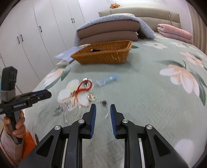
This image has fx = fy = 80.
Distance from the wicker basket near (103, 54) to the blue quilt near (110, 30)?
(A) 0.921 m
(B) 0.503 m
B
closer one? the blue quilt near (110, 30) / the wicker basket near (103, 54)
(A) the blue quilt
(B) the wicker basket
B
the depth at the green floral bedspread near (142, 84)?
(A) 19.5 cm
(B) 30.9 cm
A
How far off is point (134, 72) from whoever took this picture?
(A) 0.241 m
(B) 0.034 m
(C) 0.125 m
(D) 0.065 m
A
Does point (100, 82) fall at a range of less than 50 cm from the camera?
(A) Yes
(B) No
A
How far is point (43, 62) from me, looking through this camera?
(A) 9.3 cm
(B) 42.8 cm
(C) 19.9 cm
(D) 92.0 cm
D
